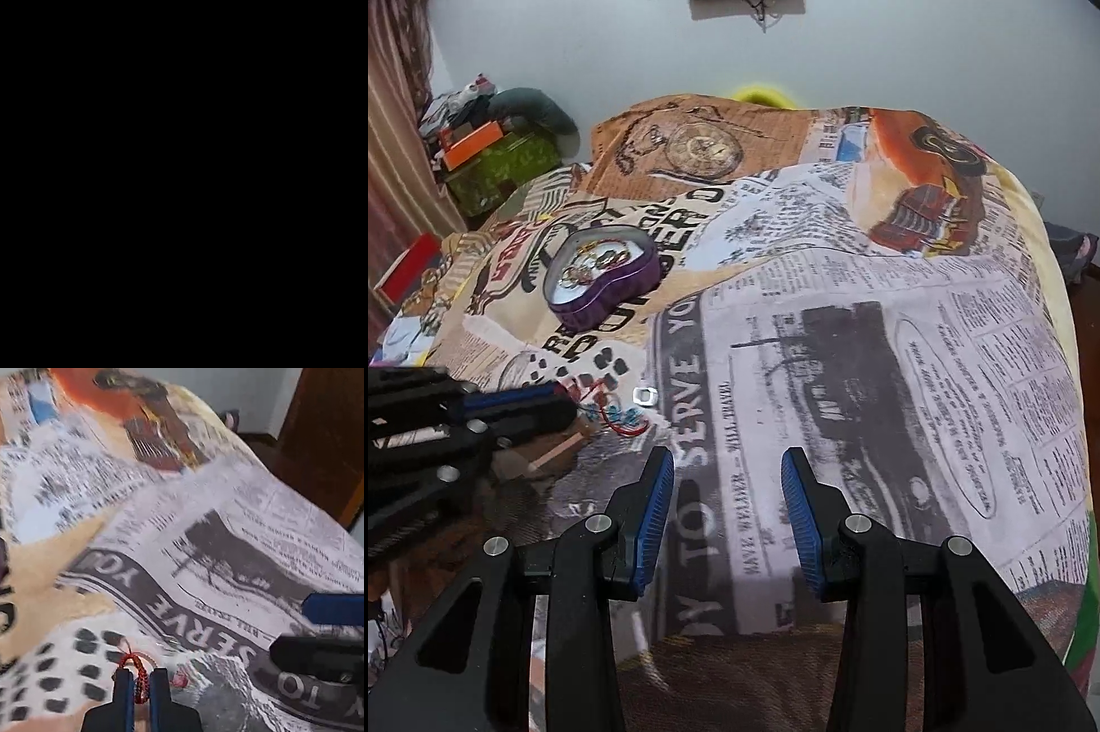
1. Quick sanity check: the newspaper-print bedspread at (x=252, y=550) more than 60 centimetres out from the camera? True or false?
false
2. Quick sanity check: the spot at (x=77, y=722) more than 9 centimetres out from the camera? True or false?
true
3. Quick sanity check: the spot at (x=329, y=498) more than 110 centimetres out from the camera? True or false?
true
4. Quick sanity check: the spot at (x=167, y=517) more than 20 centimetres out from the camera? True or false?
true
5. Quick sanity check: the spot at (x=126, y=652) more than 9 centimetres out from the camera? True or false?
true
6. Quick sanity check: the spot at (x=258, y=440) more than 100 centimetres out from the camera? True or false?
true
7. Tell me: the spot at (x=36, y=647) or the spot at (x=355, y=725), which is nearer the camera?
spot at (x=355, y=725)
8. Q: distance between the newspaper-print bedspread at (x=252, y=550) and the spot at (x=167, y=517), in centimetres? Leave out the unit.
7.6
